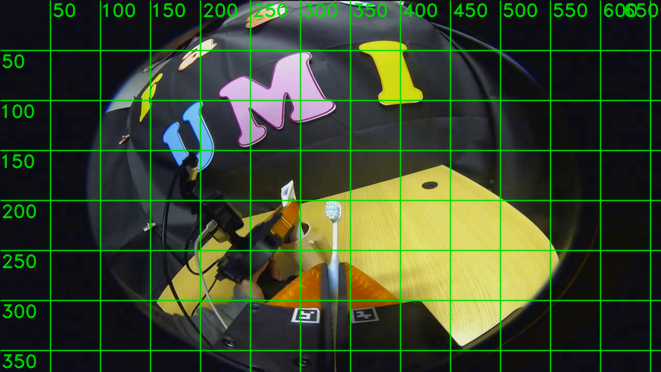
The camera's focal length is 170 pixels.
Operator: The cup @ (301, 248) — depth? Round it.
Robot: approx. 28cm
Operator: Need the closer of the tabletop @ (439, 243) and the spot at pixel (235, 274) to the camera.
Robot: the spot at pixel (235, 274)
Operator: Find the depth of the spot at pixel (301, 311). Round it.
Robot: approx. 6cm
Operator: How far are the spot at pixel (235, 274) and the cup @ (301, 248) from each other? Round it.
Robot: approx. 13cm
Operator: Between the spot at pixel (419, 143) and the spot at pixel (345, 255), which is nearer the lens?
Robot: the spot at pixel (345, 255)
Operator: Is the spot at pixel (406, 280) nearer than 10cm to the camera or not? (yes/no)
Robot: no
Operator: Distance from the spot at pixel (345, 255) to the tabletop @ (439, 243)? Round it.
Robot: approx. 19cm
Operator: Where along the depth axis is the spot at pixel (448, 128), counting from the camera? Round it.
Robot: approx. 43cm
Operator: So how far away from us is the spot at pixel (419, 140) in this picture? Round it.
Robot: approx. 48cm
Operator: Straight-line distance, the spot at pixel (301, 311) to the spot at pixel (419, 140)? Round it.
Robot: approx. 58cm
